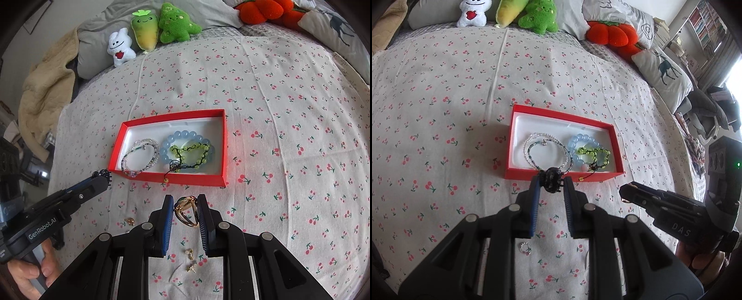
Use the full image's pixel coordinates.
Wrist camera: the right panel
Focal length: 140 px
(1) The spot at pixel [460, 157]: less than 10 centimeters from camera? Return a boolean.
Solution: False
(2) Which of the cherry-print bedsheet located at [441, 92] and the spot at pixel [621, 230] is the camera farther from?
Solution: The cherry-print bedsheet located at [441, 92]
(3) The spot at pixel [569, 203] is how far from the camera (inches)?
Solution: 3.4 inches
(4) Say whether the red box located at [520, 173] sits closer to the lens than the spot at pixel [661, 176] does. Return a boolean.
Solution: True
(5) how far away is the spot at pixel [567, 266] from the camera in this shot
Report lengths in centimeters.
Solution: 15.4 centimeters
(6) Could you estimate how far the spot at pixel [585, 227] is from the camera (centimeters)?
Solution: 6.6 centimeters
